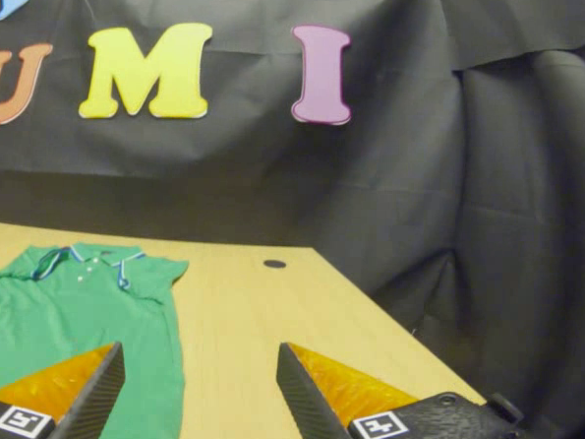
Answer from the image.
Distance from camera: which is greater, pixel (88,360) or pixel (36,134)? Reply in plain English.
Probably pixel (36,134).
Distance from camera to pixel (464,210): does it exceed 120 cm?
no
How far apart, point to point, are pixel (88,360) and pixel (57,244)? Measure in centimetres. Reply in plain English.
About 67.1 cm apart.
